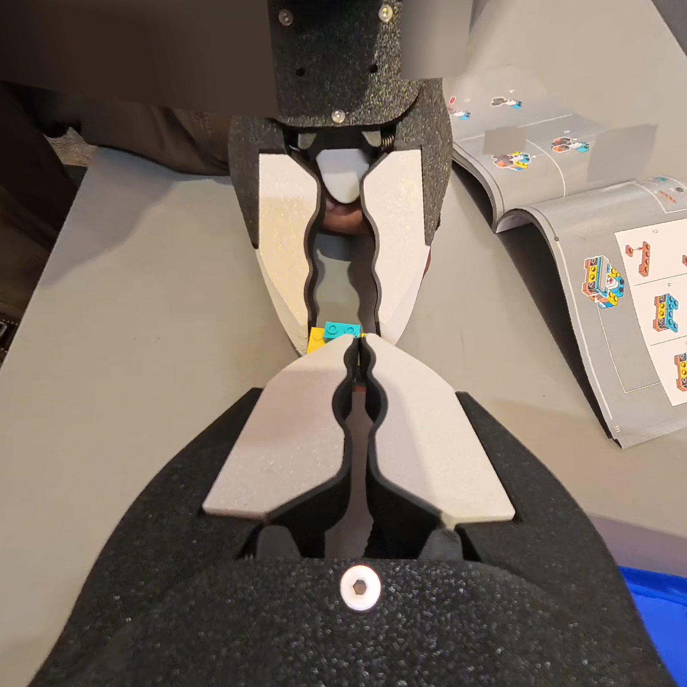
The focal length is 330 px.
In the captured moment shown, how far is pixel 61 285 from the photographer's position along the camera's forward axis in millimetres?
242

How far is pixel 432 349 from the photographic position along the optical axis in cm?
21.2

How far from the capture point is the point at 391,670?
0.131ft

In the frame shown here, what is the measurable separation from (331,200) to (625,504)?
23.6 cm

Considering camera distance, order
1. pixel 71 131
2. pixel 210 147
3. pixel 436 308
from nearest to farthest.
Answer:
pixel 436 308 → pixel 210 147 → pixel 71 131

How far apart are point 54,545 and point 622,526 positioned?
30.1cm

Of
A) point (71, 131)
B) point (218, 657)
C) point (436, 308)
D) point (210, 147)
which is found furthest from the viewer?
point (71, 131)

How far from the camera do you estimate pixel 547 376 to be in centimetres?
20.2

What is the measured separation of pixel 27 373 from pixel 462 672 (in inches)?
10.82

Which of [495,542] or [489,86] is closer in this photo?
[495,542]

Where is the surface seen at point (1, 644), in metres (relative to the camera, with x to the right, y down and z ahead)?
(-0.159, 0.142, 0.157)

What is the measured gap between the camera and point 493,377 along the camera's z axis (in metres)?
0.203

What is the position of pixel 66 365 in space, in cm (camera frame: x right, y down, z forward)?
(-17.2, 1.5, 21.6)

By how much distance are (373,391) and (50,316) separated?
9.64 inches

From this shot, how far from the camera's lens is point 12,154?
250 mm

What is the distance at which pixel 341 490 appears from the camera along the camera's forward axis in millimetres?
70

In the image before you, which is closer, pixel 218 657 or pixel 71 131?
pixel 218 657

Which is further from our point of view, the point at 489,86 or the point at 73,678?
the point at 489,86

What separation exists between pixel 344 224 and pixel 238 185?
0.065 m

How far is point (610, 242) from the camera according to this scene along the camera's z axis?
20.2cm

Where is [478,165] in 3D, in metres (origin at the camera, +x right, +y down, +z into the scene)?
(0.106, -0.135, 0.252)

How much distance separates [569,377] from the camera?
0.200m

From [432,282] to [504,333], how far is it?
61 millimetres
